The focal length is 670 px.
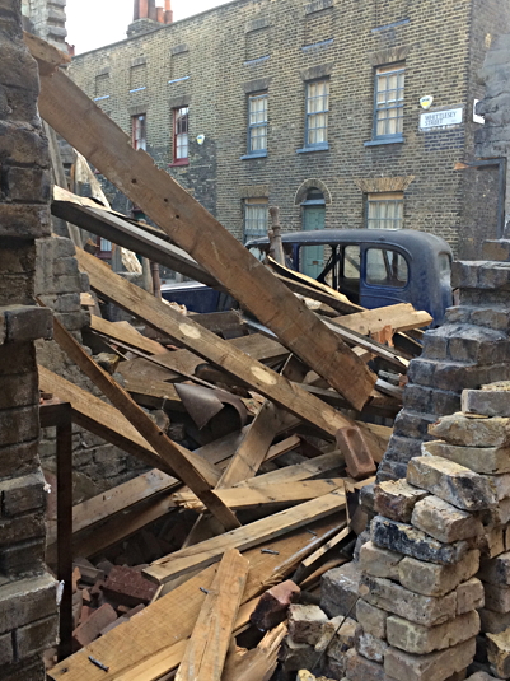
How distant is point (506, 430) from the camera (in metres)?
3.51

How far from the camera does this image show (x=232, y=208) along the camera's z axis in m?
21.2

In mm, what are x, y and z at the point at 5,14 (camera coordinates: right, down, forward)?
(-944, -1233, 2512)

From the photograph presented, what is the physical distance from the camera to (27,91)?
8.41ft

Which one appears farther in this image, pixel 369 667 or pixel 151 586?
pixel 151 586

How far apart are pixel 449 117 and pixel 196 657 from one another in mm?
14774

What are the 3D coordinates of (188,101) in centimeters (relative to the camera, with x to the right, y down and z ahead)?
(-221, -797, 2224)

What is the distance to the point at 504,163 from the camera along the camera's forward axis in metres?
7.33

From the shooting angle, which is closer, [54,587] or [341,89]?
[54,587]

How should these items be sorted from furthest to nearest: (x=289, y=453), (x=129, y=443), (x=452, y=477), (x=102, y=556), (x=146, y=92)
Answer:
(x=146, y=92), (x=289, y=453), (x=102, y=556), (x=129, y=443), (x=452, y=477)

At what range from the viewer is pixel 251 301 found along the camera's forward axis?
5.35 metres

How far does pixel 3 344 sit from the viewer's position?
8.40 ft

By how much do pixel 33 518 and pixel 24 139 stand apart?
1537 mm

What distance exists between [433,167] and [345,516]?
12638 mm

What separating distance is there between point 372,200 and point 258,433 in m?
12.8

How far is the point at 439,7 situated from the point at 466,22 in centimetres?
88

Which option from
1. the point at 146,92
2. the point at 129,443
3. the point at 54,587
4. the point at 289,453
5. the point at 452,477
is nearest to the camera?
the point at 54,587

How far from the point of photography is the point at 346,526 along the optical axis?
496 cm

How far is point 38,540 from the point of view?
9.26ft

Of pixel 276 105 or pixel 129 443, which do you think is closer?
pixel 129 443

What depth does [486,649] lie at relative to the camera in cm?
357

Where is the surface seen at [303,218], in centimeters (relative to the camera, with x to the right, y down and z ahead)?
(138, -349, 1917)

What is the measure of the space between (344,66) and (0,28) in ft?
55.2
